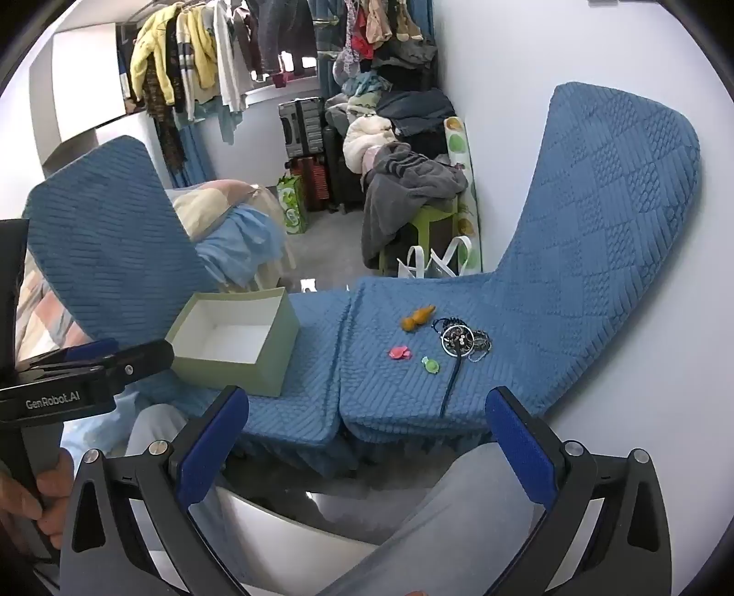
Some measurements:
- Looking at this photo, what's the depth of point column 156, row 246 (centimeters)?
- Around 46.5 cm.
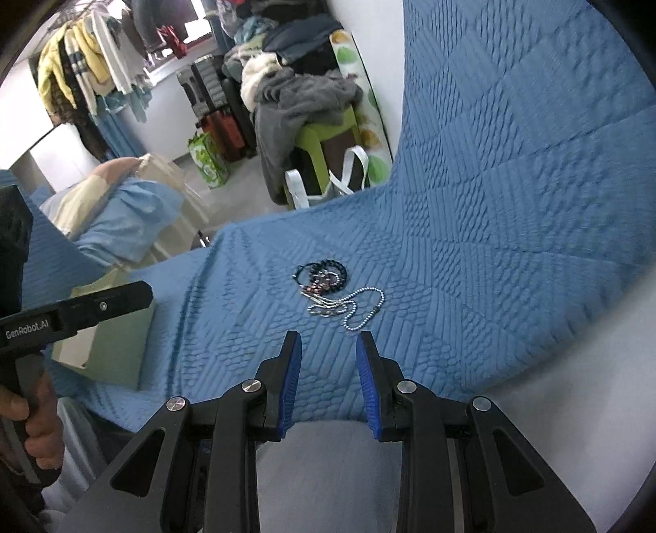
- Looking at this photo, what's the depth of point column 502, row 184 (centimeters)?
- Around 14.1 cm.
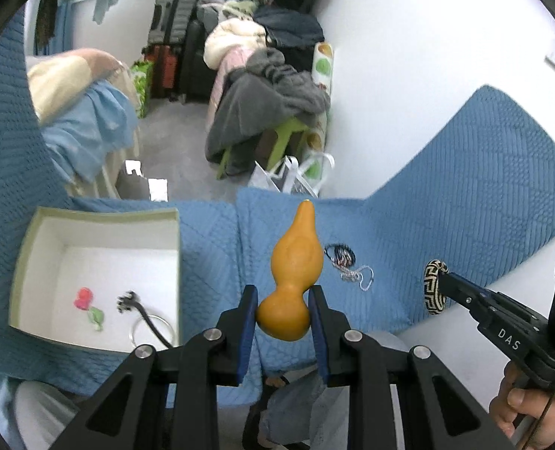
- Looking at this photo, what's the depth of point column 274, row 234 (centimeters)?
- Around 44.5 cm.
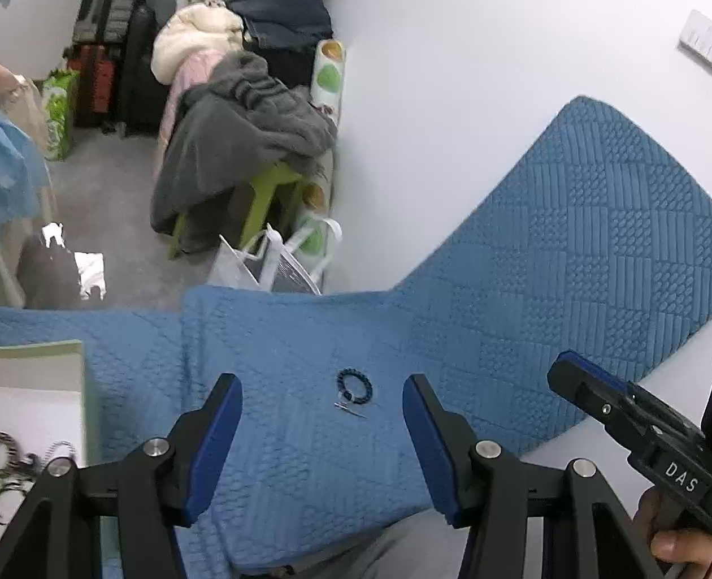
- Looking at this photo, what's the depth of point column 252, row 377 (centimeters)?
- Around 39.9 cm.
